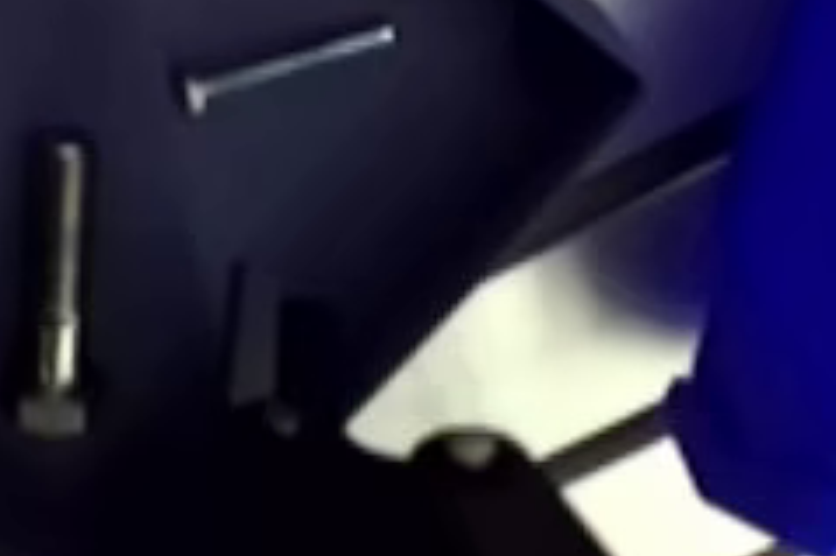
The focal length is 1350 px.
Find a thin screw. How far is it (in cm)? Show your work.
Pixel: (54, 414)
Endpoints: (52, 435), (56, 141)
Size in the image = sqrt((56 - 52)**2 + (435 - 141)**2) = 294 px
Real size ~ 4.6 cm
Depth = focal length * real size / size in the image = 1350 * 4.6 / 294 = 21.1 cm
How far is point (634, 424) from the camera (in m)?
0.249
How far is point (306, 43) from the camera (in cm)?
19.6
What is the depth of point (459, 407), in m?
0.236
